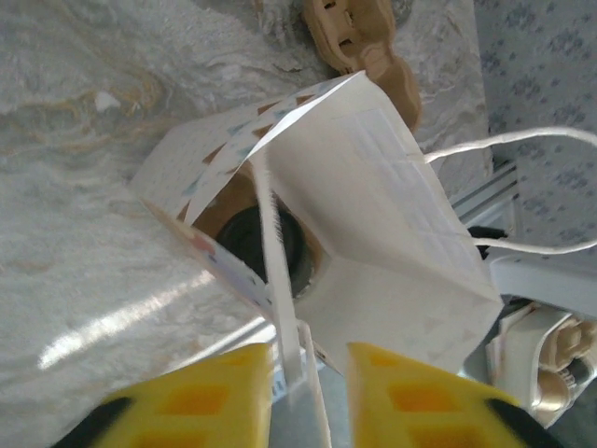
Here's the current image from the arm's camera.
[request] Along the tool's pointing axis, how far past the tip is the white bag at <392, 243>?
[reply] Approx. 21.0cm.
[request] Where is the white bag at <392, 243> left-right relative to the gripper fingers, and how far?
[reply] Right by 7.3cm.
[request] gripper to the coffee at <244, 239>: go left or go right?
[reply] Left.
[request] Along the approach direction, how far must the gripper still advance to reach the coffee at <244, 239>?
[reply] Approx. 23.1cm.
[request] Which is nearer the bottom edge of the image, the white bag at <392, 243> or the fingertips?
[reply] The fingertips.
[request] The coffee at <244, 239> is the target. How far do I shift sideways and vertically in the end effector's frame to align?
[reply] Left by 5.8cm, down by 8.7cm.
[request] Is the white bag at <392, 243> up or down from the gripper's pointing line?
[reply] Down.
